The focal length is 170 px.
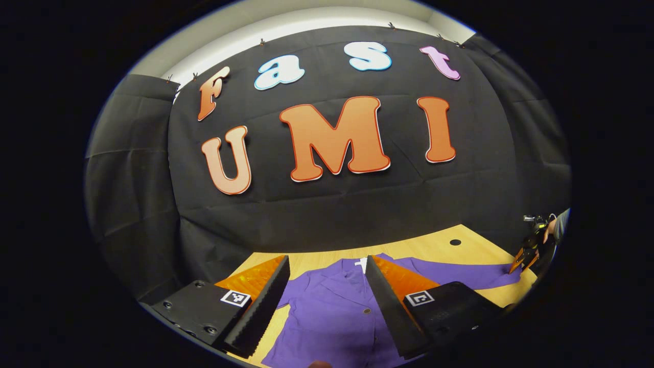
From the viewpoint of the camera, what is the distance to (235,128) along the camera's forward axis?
0.60 metres

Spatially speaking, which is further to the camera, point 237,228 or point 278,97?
point 237,228

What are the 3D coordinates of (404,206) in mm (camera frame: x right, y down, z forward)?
(333, 89, 639)

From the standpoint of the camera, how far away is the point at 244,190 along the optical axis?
683 millimetres

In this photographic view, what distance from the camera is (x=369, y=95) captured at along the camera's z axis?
51.1 cm

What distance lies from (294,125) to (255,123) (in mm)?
187

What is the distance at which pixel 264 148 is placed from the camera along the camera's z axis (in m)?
0.62

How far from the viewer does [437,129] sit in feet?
1.64

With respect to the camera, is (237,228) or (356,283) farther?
(237,228)

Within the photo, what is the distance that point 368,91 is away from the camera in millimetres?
507

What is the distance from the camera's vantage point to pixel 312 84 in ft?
1.75

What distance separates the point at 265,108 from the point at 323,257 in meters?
0.81

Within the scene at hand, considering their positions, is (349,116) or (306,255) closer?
(349,116)

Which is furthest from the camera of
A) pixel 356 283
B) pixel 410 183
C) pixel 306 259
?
pixel 306 259

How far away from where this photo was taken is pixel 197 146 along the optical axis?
2.131 ft

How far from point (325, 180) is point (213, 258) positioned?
2.986 feet

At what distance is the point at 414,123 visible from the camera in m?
0.51

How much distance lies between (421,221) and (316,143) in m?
0.60

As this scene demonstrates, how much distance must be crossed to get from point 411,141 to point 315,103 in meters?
0.40

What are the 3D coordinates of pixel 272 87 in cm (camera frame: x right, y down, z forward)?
(-23.6, -50.1, 55.9)

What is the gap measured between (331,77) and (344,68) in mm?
80

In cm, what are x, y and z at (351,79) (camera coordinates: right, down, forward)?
(9.7, -48.4, 50.4)

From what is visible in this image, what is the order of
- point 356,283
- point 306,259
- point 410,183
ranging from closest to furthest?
point 356,283 < point 410,183 < point 306,259
